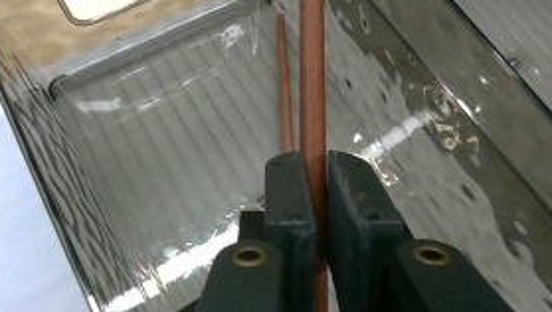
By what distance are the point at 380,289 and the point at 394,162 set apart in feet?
0.55

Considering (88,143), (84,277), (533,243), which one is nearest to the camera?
(84,277)

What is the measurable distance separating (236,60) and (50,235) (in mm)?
143

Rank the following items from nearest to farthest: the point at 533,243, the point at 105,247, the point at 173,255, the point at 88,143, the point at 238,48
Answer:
the point at 533,243, the point at 105,247, the point at 173,255, the point at 88,143, the point at 238,48

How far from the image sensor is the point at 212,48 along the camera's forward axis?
0.875 feet

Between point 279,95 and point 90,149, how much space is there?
0.363 feet

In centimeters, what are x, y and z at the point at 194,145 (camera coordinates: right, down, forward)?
(-4.5, -0.6, 24.1)

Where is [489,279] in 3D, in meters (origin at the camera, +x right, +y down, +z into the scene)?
(0.105, 0.061, 0.210)

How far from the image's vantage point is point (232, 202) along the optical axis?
228 millimetres

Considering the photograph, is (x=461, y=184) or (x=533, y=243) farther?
(x=461, y=184)

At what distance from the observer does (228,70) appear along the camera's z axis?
260 mm

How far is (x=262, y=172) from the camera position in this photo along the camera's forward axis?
23.6cm

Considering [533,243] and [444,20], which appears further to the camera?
[444,20]

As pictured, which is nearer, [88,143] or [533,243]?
[533,243]

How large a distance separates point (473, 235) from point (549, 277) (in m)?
0.04

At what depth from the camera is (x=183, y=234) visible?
0.22 meters

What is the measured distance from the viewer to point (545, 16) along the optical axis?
289mm

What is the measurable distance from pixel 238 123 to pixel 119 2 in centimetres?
9.3

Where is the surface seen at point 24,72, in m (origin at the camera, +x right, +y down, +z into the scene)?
(-0.130, -0.044, 0.221)

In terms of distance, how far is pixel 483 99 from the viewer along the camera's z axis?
0.632 ft

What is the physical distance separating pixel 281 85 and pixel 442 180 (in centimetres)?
10.4

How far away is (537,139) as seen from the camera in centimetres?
17.8

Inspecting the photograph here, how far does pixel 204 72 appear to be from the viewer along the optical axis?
10.22 inches
